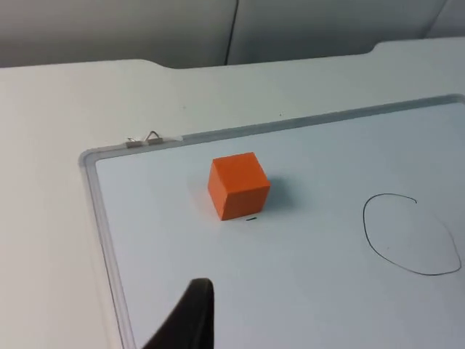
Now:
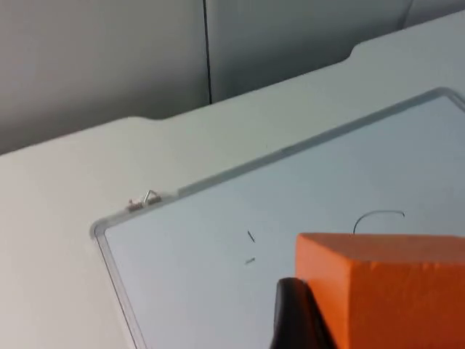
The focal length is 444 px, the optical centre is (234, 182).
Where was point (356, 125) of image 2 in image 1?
[374, 112]
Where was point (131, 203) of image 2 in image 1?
[130, 140]
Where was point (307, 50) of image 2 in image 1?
[330, 38]
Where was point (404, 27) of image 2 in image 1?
[425, 38]
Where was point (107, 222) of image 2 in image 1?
[100, 153]
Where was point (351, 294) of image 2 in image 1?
moved
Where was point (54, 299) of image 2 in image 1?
[26, 219]
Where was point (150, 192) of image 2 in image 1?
[152, 133]
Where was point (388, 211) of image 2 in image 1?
[401, 196]
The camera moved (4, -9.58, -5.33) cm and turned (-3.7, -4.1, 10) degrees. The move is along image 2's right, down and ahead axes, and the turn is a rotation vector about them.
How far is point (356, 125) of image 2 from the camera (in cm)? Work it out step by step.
Same point in image 1: (374, 112)
Lens distortion: small
Without the rotation = (374, 112) rotated by (3.7, 4.1, -10) degrees = (394, 53)
Parallax in y = 53 - 125 = -72 px
Pixels from centre = 53 - 182 = -129 px
Depth = (focal length × move down - pixels from centre × move ahead) / parallax = (444 × (-9.58) - (-129) × (-5.33)) / (-72) = (-4253.52 - 687.57) / (-72) = -4941.09 / (-72) = 68.6 cm
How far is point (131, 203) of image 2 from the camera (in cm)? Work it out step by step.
Same point in image 1: (130, 140)
Lens distortion: small
Without the rotation = (130, 140) rotated by (3.7, 4.1, -10) degrees = (154, 128)
Parallax in y = 128 - 203 = -75 px
Pixels from centre = 128 - 182 = -54 px
Depth = (focal length × move down - pixels from centre × move ahead) / parallax = (444 × (-9.58) - (-54) × (-5.33)) / (-75) = (-4253.52 - 287.82) / (-75) = -4541.34 / (-75) = 60.6 cm
